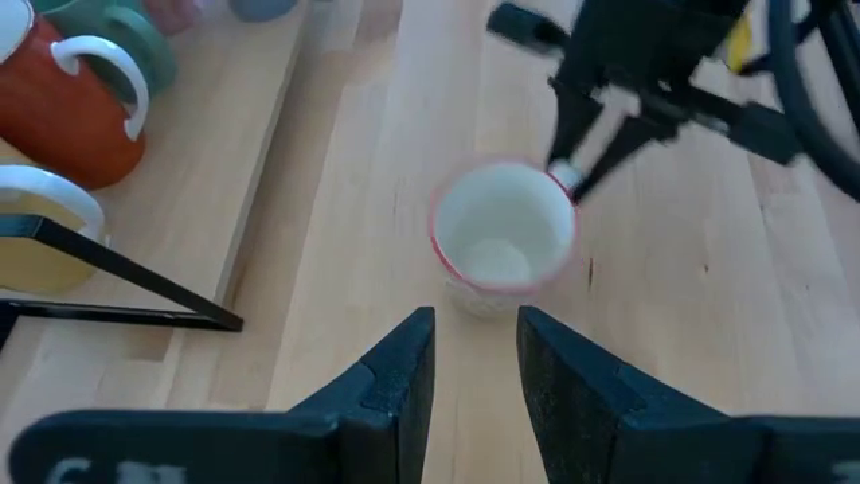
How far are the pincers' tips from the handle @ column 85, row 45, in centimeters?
33.6 cm
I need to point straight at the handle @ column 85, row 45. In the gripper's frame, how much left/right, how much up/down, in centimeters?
24.2 cm left / 8.3 cm up
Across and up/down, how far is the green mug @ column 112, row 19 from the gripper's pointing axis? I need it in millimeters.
258 mm left / 106 mm up
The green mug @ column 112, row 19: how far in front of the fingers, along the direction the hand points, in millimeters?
272 mm
